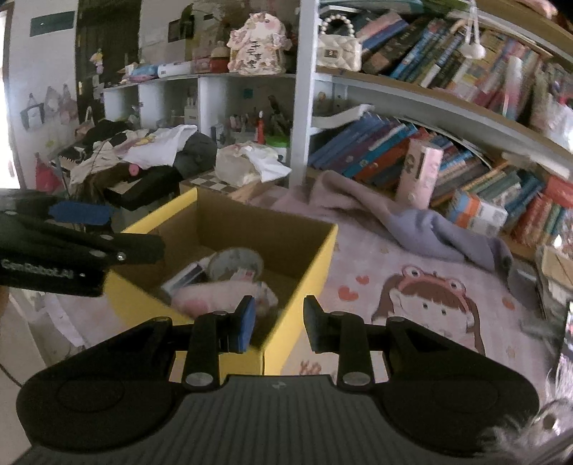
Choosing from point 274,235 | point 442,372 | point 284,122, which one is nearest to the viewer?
point 442,372

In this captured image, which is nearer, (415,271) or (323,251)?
(323,251)

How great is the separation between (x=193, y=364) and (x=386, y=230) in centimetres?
56.2

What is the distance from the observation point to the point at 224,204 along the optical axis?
41.9cm

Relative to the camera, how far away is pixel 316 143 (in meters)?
0.73

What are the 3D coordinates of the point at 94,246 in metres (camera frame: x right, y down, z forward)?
(-0.090, 0.004, 0.110)

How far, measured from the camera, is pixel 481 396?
0.04m

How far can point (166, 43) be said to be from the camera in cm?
100.5

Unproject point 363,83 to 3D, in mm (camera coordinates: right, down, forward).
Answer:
(233, -422, 611)

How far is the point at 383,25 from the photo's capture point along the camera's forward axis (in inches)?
17.65

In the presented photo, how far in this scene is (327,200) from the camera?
58.1 centimetres

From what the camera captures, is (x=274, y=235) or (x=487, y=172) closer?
(x=274, y=235)

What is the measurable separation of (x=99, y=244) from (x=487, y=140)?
0.89 metres

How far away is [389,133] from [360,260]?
0.36 metres

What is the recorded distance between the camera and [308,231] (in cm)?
37.2

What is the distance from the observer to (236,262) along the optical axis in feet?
1.39

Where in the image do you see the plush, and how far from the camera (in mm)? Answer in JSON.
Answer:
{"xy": [218, 295], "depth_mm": 279}

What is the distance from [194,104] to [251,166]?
584 mm
